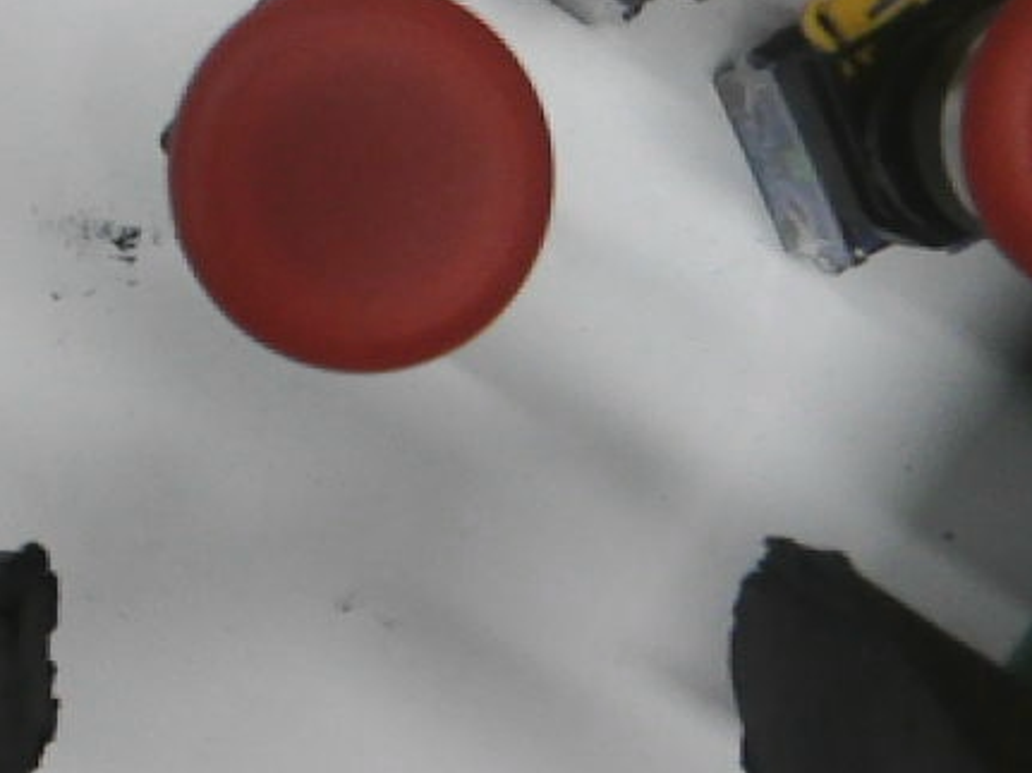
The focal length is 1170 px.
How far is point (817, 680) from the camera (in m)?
0.104
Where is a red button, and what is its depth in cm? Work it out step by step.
Position in the image: (362, 147)
Endpoints: (171, 174), (551, 174)
Apparent size = 551 − 171 = 380 px
True size ≈ 3.8 cm
Depth = focal length × true size / apparent size = 1170 × 3.8 / 380 = 11.7 cm
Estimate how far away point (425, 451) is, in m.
0.198
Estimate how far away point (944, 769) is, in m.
0.082
